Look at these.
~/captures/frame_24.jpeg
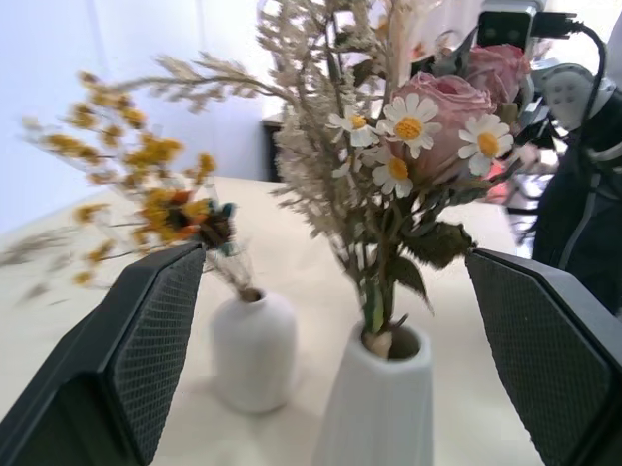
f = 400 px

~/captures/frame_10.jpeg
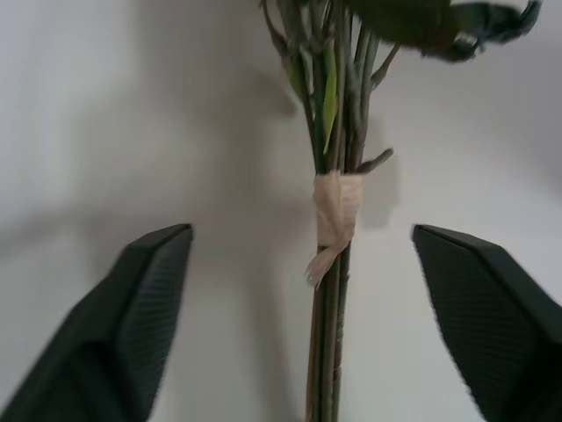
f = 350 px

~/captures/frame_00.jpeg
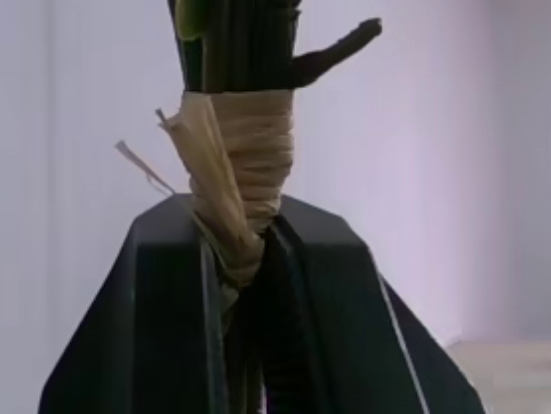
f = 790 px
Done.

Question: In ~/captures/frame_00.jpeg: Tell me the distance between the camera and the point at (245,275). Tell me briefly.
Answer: Roughly 8.8 centimeters.

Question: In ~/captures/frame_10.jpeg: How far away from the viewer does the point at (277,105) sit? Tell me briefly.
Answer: I'd estimate 12.0 centimeters.

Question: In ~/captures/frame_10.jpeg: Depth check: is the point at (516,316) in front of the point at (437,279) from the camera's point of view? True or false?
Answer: True

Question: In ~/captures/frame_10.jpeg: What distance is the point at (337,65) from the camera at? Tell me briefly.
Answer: Close to 9.9 centimeters.

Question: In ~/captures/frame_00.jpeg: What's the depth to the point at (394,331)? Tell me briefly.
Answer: Depth: 7.2 centimeters.

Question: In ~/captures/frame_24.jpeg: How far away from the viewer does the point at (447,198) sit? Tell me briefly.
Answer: Roughly 16.9 centimeters.

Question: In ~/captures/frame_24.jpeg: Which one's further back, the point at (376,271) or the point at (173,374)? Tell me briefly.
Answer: It's the point at (376,271).

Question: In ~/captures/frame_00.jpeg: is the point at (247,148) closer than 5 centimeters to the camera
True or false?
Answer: False

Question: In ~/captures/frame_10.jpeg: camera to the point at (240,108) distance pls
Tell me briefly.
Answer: Maybe 11.9 centimeters.

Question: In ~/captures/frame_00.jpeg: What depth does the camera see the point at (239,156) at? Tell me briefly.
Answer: Looks like 8.6 centimeters.

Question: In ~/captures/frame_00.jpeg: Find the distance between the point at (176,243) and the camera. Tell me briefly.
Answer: 7.8 centimeters, roughly.

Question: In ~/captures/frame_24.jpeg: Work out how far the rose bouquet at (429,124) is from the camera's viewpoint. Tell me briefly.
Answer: That's 15.9 centimeters.

